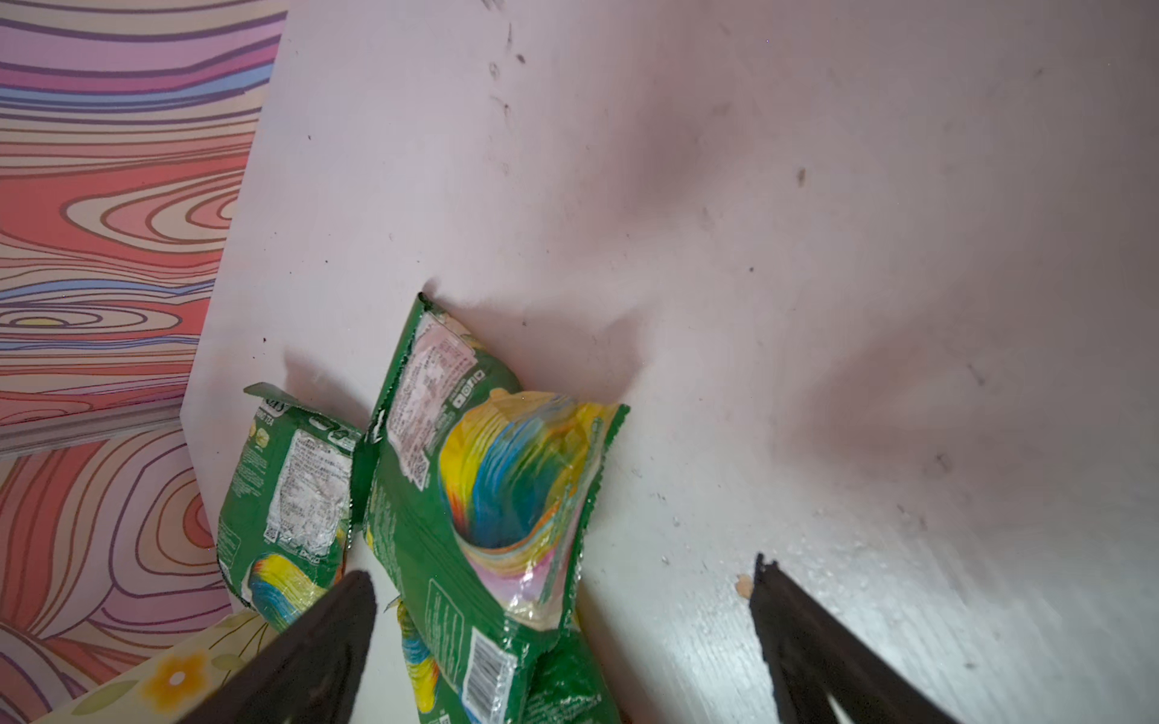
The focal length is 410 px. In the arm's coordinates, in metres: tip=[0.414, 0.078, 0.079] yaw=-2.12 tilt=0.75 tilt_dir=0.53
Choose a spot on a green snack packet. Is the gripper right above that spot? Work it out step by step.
Green snack packet: at (569, 695)
Where the gripper would land: (666, 491)
Error right in the image ≈ -0.025 m
Error up in the image ≈ -0.073 m
Image right, in the arm's axes = (cos(yaw), sin(yaw)) = (cos(-2.12), sin(-2.12)) = (-0.522, -0.853)
Image up, in the arm's axes = (-sin(yaw), cos(yaw)) = (0.853, -0.522)
Move = error right * image right + error up * image up = -0.025 * (-0.522, -0.853) + (-0.073) * (0.853, -0.522) = (-0.049, 0.059) m
New position = tip + move = (0.414, 0.078) + (-0.049, 0.059) = (0.365, 0.137) m
Length of the move = sqrt((-0.049)^2 + 0.059^2) = 0.077 m
Lined up (within 0.02 m)? 0.077 >= 0.02, so no
